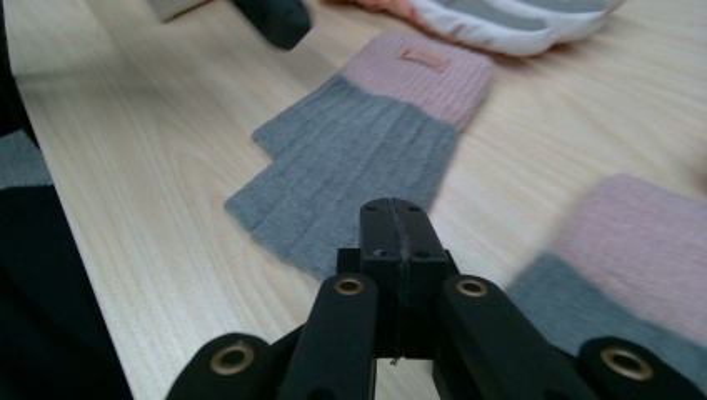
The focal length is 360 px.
How much distance separates the camera from pixel x=396, y=95? Use a full sentence. Pixel x=396, y=95 is at a depth of 202 millimetres.
How much distance separates the camera from pixel x=160, y=309? Use a full sentence. Pixel x=160, y=309 is at a depth of 162 millimetres.
How much distance separates the camera from pixel x=322, y=312? Use a full sentence. Pixel x=322, y=312 is at a depth of 63 millimetres.
How much distance separates the camera from pixel x=170, y=372? Use a full sentence. Pixel x=170, y=372 is at a depth of 146 millimetres.
How much distance separates the camera from pixel x=89, y=185? Use a full sentence. Pixel x=89, y=185 is at a depth of 209 millimetres.
How much distance separates the camera from pixel x=67, y=144? Use a full sentence. Pixel x=67, y=144 is at a depth of 232 millimetres.
Between pixel x=396, y=95 and pixel x=67, y=144, how far is it? Use a full sentence. The real-world distance between pixel x=67, y=144 and pixel x=396, y=95 is approximately 212 millimetres.
Camera-to-pixel x=54, y=262 range? Use a full sentence. The z-distance from the camera to pixel x=54, y=262 is 269 millimetres.
